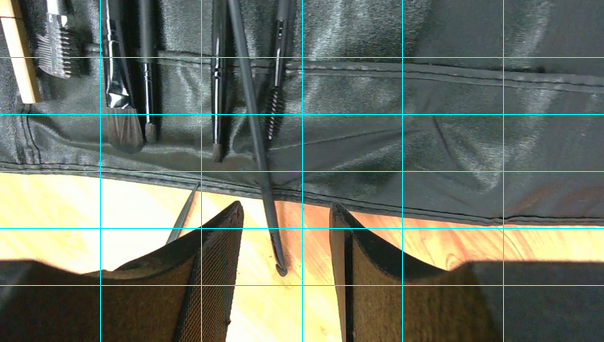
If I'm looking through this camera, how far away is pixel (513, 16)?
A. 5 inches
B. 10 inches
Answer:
A.
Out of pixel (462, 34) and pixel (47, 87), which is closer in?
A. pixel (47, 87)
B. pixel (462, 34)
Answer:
B.
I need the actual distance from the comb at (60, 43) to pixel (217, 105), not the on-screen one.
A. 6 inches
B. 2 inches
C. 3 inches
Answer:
C.
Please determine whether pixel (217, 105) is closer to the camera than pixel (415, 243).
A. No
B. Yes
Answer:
B.
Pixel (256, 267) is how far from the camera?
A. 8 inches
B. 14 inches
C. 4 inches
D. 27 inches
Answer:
A.
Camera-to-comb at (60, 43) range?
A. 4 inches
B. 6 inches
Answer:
B.
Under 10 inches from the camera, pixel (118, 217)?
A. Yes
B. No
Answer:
A.
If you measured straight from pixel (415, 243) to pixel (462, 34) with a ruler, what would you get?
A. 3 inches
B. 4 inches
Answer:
B.
